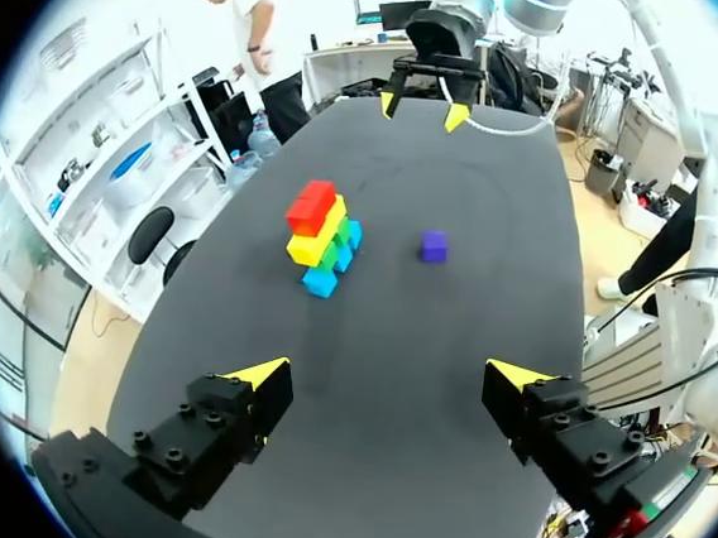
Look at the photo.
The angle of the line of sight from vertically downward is 36°.
